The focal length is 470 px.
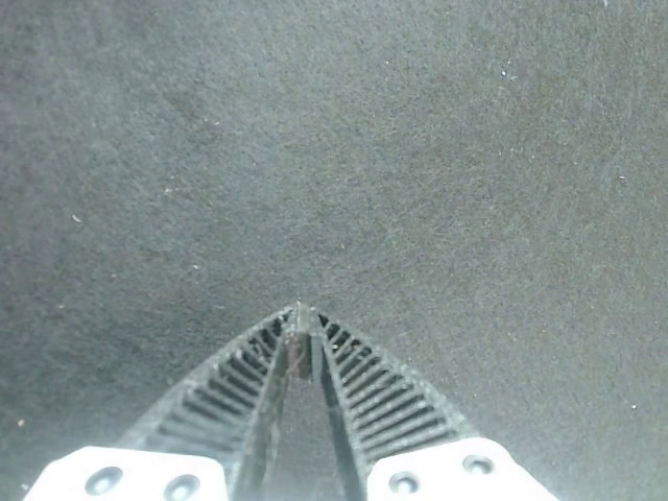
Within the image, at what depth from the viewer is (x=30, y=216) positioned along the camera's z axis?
5.39 inches

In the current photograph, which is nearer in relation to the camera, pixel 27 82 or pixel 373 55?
pixel 27 82

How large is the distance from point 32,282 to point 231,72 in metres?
0.090

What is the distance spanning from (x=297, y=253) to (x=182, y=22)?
3.43 inches

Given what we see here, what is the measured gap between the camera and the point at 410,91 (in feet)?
0.587

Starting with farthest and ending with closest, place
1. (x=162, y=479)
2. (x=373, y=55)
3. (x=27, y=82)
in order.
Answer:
(x=373, y=55), (x=27, y=82), (x=162, y=479)

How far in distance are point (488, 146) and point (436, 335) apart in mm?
76

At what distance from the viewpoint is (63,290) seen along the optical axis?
0.135 metres

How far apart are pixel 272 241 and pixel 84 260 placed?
55 millimetres

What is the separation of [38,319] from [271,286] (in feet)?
0.216

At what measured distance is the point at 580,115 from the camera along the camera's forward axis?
199 millimetres

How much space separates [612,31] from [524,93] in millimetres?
63

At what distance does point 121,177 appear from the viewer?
145 millimetres

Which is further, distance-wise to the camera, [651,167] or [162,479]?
[651,167]

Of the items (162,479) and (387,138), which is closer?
(162,479)

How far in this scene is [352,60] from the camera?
0.574 feet

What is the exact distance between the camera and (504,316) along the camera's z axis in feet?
0.567

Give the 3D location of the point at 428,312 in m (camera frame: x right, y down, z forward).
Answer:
(0.035, 0.024, 0.164)

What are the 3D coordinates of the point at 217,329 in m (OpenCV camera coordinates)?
(-0.034, 0.026, 0.144)

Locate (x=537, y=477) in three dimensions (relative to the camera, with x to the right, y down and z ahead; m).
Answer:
(0.073, 0.082, 0.166)

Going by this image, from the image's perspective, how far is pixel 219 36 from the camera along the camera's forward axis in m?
0.163

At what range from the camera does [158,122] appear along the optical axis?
0.152 m

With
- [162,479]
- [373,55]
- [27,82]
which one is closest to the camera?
[162,479]
